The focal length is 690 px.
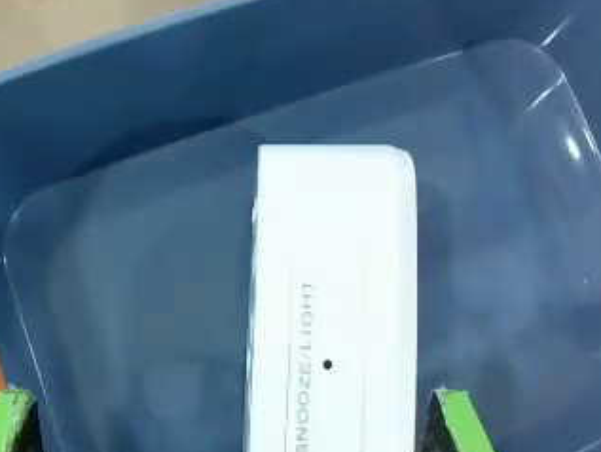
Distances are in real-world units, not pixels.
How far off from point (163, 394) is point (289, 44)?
0.450 ft

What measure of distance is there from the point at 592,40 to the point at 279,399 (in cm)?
20.0

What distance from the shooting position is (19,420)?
119 millimetres

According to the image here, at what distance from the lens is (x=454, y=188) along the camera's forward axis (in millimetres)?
284

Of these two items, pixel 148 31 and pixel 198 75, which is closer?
pixel 148 31

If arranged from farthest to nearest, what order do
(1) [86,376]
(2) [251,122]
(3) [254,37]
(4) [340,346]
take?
1. (2) [251,122]
2. (1) [86,376]
3. (3) [254,37]
4. (4) [340,346]

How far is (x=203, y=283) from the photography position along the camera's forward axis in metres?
0.264

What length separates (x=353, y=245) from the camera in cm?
19.4

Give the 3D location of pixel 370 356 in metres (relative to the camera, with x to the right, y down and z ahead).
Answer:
(0.020, 0.036, 0.187)

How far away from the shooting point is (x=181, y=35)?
197 mm

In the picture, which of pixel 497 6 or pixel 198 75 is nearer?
pixel 198 75

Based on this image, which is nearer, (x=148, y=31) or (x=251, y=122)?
(x=148, y=31)

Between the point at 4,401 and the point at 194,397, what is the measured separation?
0.136 meters

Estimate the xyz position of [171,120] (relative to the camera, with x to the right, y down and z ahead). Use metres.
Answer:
(-0.048, -0.040, 0.252)

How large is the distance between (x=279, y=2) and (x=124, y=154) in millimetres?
98

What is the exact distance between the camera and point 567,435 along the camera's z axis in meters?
0.270

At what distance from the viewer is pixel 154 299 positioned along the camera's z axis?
0.260 m

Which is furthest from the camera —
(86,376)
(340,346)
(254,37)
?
(86,376)

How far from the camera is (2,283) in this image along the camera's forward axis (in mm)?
247

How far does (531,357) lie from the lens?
27.5 cm

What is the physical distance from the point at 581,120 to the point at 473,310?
0.103 m

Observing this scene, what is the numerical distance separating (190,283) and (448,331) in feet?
0.345

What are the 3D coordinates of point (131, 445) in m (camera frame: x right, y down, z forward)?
(-0.063, 0.084, 0.248)
